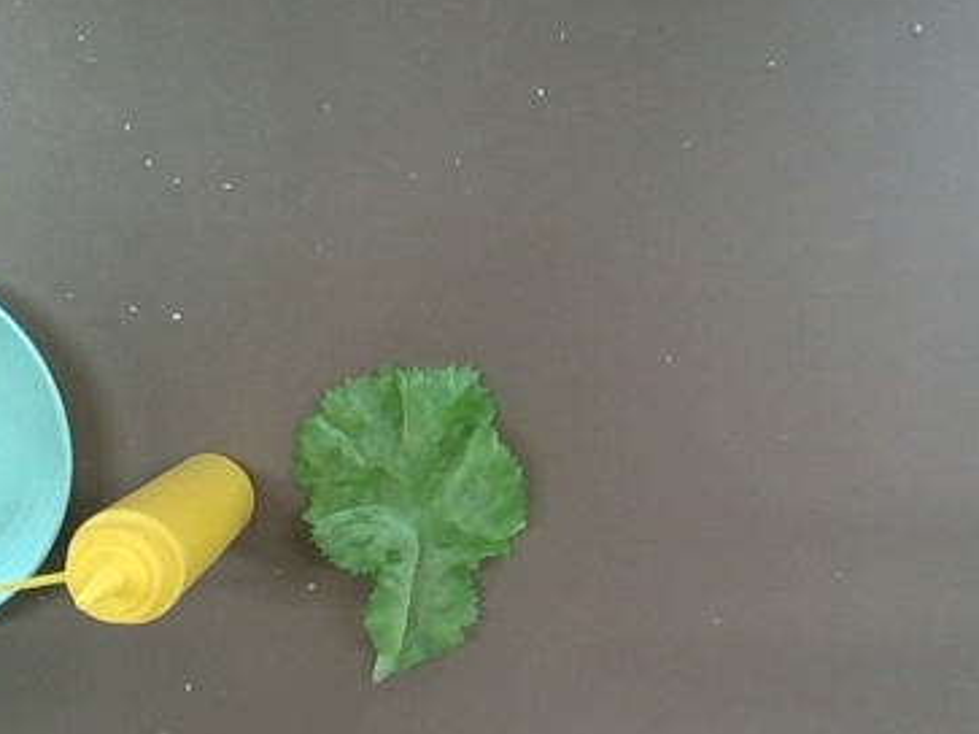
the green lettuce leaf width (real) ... 4.3 in
